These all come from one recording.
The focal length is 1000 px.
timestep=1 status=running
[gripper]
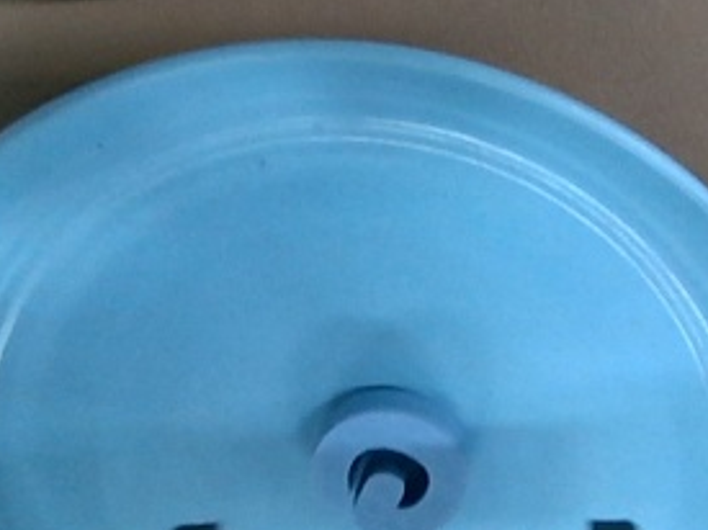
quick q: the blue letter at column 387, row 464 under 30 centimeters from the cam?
Yes.
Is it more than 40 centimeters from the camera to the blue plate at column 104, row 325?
No.
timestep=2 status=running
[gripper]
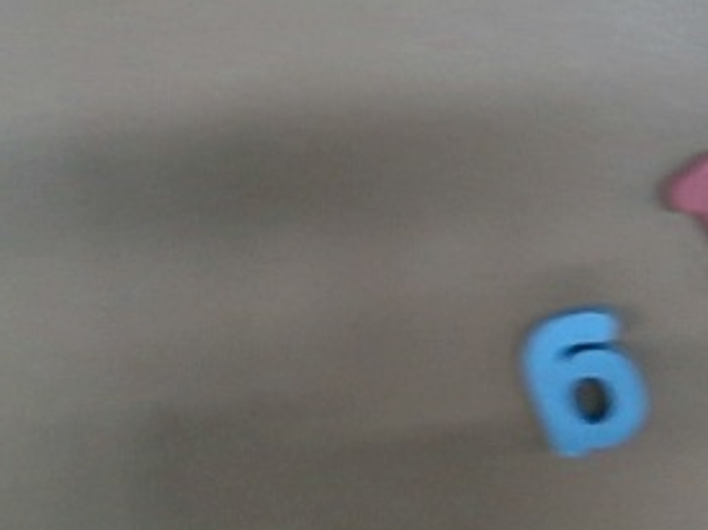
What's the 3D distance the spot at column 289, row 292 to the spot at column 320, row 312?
0.9 centimeters.
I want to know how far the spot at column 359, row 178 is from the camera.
23.3 centimeters.
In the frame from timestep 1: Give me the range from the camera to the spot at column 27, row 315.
19.9 centimeters.
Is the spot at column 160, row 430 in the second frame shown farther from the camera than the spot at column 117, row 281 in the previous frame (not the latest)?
Yes.
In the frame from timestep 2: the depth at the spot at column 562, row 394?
22.9 centimeters.
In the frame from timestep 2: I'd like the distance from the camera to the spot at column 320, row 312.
24.2 centimeters.
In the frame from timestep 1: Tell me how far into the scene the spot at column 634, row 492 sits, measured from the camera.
19.9 centimeters.
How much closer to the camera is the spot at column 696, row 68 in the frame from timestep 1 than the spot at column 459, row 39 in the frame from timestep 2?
4.4 centimeters.
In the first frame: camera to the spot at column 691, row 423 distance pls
19.1 centimeters.
